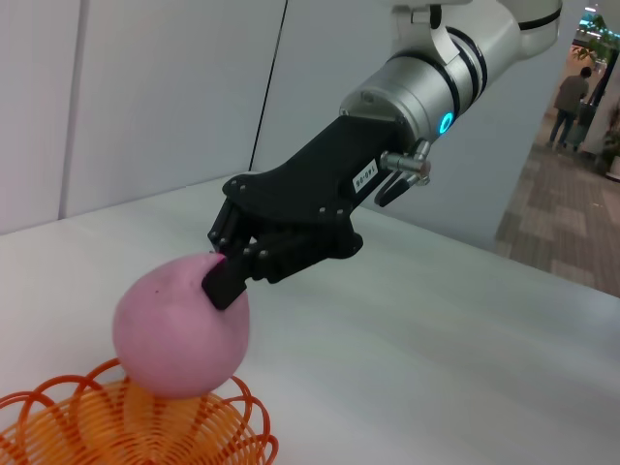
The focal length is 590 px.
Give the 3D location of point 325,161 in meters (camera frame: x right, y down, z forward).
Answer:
(0.012, -0.041, 0.324)

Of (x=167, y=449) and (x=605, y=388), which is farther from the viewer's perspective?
(x=605, y=388)

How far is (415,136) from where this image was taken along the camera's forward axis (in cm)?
34.1

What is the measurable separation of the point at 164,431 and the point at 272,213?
13.0 centimetres

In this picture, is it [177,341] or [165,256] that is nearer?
[177,341]

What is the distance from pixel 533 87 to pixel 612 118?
3.869m

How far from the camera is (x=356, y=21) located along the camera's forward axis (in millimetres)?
808

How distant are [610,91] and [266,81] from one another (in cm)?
394.1

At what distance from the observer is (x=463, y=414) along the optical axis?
433 mm

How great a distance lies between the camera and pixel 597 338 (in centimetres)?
61.8

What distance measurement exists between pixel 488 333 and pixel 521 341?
0.032 metres

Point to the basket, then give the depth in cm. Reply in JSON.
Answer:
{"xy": [115, 432], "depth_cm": 30.7}

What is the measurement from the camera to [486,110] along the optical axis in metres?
0.778

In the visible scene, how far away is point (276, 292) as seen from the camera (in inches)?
21.52

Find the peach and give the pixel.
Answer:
(179, 329)

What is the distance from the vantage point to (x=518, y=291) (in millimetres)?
694

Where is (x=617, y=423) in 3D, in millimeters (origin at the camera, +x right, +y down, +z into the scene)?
(248, 149, 470)

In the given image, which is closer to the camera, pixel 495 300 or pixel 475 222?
pixel 495 300

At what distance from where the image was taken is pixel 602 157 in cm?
418.8
